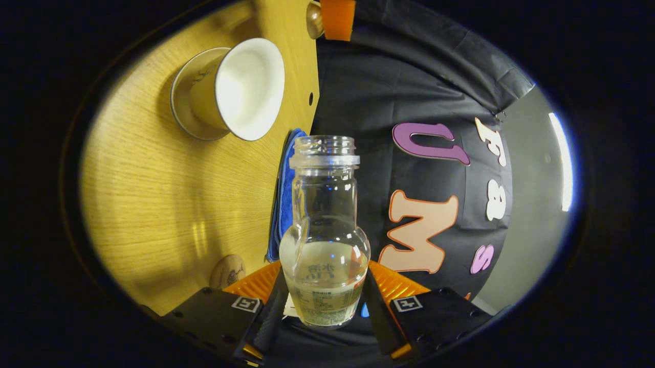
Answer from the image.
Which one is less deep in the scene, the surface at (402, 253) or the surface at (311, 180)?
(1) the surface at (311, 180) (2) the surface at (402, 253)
1
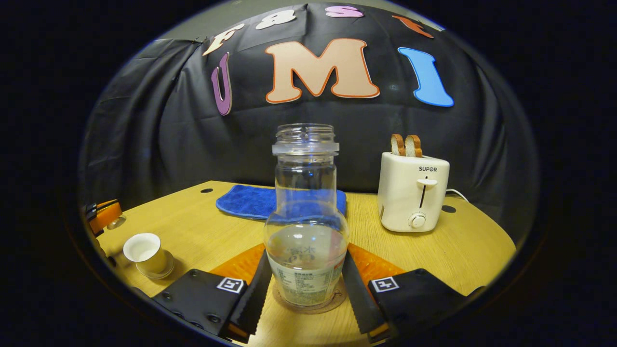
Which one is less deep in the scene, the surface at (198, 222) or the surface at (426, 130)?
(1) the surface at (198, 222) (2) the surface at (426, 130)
1
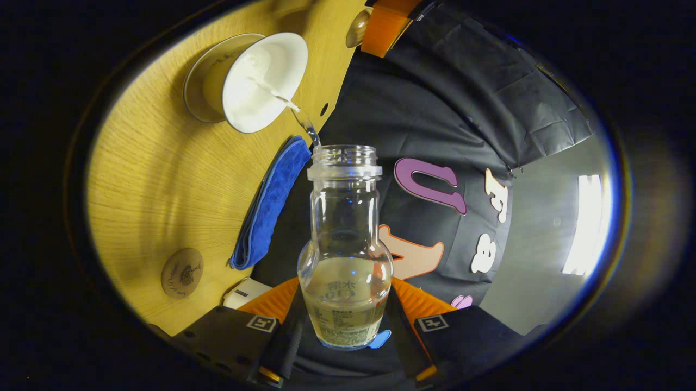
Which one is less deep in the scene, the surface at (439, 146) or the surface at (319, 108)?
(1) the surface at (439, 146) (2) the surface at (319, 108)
2
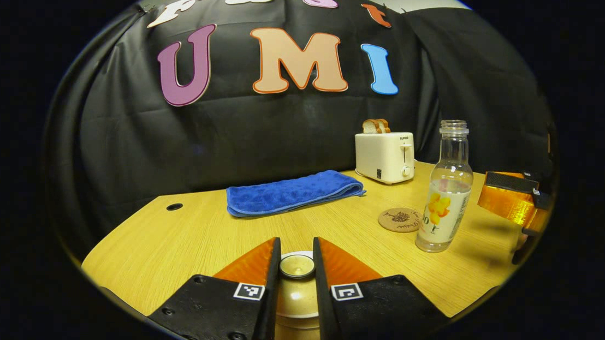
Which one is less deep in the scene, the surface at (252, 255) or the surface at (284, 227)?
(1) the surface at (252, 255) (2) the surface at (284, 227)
1
